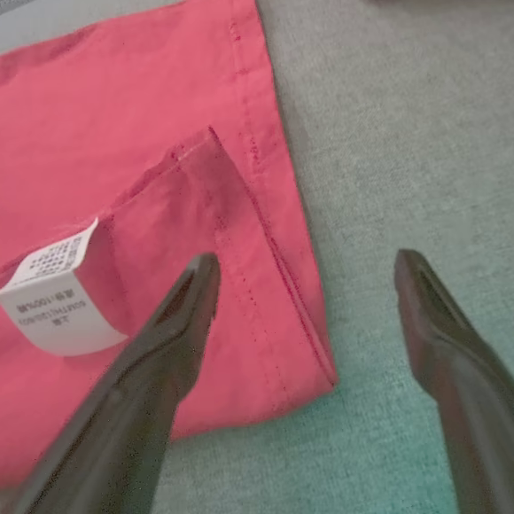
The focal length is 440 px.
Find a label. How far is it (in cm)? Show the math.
Location: (56, 302)
Edge pixels: (44, 247), (70, 355)
Size in pixels = √((70 - 44)² + (355 - 247)²) = 111 px
Physical size ≈ 3.6 cm
Depth = focal length · physical size / size in pixels = 440 · 3.6 / 111 = 14.3 cm
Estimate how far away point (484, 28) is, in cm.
19.7
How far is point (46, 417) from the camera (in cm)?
13.2
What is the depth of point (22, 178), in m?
0.197
